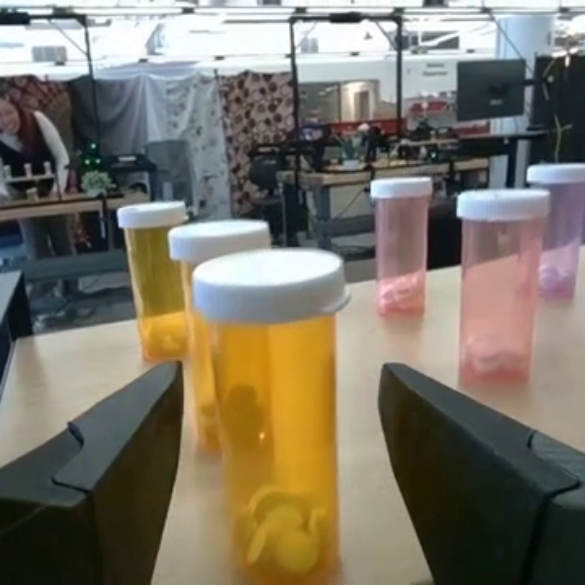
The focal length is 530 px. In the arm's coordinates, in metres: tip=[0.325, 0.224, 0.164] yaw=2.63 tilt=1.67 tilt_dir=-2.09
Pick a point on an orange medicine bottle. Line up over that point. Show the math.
Orange medicine bottle: pixel (270, 413)
Spot straight below the gripper: (292, 388)
Offset right in the picture ≈ -0.006 m
Offset up in the picture ≈ -0.015 m
Picture right, in the arm's axes = (cos(yaw), sin(yaw)) = (cos(2.63), sin(2.63)) = (-0.872, 0.490)
Picture up, in the arm's axes = (-sin(yaw), cos(yaw)) = (-0.490, -0.872)
Move = offset right × picture right + offset up × picture up = -0.006 × (-0.872, 0.490) + (-0.015) × (-0.490, -0.872) = (0.013, 0.010) m
Target = tip + move = (0.325, 0.224) + (0.013, 0.010) = (0.338, 0.234) m
Distance to move = √(0.013² + 0.010²) = 0.016 m
Lined up to begin with (within 0.02 m)? 0.016 < 0.02, so yes
